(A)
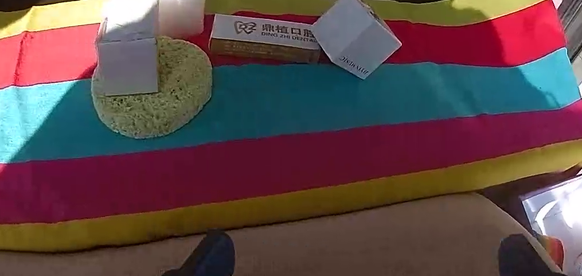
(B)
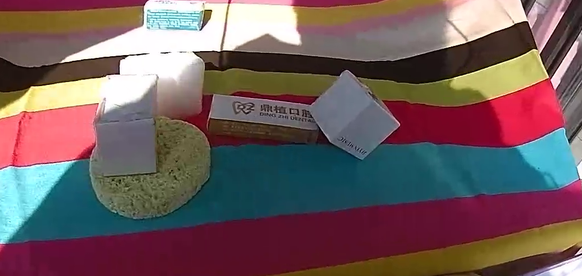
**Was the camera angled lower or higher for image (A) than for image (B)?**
Lower

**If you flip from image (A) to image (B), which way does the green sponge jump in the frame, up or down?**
Down

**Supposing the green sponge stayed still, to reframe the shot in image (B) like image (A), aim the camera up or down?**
Down

